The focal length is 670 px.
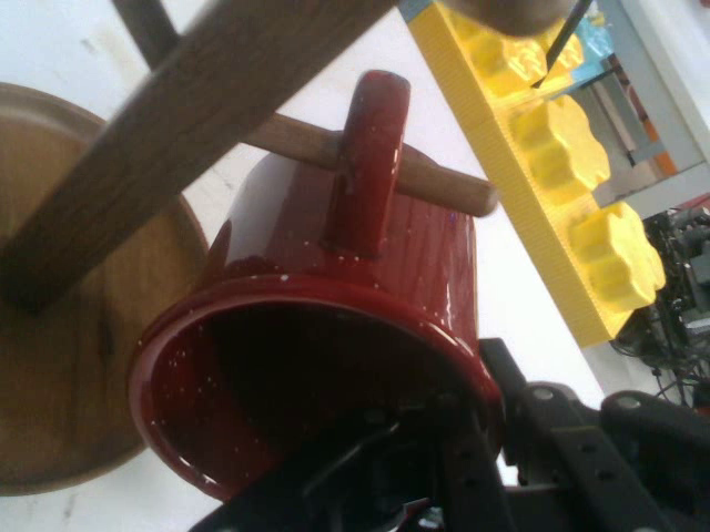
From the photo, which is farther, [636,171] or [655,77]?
[636,171]

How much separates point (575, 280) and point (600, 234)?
0.207ft

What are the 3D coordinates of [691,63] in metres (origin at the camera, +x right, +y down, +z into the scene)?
(0.628, -0.378, 1.267)

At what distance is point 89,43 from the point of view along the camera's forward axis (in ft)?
1.016

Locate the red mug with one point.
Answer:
(333, 321)

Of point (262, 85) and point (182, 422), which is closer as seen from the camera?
point (262, 85)

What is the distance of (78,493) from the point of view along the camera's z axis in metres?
0.237

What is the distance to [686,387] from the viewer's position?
217.7 centimetres

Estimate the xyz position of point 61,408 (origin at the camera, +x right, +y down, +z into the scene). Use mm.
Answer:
(-100, 49, 229)

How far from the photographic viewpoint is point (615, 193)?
8.075 feet

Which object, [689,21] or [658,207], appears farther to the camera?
[689,21]

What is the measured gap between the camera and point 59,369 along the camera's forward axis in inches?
9.19

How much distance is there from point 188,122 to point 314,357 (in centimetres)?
9.2

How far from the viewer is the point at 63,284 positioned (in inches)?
8.43

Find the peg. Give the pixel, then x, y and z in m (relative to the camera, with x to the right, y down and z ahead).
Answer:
(444,186), at (0.021, -0.019, 0.159)

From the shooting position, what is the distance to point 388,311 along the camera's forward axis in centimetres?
13.4

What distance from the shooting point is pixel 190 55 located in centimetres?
14.0

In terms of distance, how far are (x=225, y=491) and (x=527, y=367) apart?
1.064 feet
